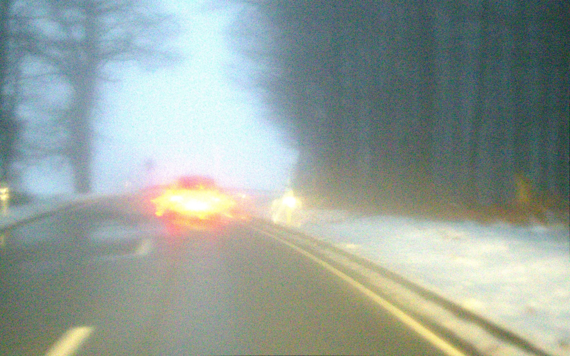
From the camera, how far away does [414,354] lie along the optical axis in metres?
8.66

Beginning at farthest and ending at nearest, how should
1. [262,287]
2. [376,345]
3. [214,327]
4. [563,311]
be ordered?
1. [262,287]
2. [563,311]
3. [214,327]
4. [376,345]

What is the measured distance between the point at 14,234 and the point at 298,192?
304 inches

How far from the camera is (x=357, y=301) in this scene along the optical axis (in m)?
12.1

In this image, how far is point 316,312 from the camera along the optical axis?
1125 centimetres

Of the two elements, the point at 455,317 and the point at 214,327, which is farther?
the point at 455,317

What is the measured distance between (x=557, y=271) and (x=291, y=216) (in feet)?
49.0

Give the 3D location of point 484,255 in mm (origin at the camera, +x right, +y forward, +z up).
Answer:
(3270, 16521, -1314)

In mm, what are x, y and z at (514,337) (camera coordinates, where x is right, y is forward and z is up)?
(2139, 9395, -1495)

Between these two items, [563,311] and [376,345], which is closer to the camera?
[376,345]

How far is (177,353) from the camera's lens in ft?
28.1

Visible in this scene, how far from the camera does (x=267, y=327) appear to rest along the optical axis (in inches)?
392

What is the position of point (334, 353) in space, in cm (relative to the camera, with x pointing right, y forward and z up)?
(43, 852, -149)

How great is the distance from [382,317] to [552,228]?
10901 mm

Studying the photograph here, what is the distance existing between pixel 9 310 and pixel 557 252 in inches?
331

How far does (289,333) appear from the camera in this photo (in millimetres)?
9636

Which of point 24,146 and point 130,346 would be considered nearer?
point 130,346

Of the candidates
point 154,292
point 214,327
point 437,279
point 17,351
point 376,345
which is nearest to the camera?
point 17,351

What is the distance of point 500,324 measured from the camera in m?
10.0

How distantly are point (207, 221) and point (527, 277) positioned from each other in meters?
17.4

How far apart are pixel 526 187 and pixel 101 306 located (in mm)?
15992

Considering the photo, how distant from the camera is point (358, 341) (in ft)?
30.4

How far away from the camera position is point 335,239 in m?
21.8
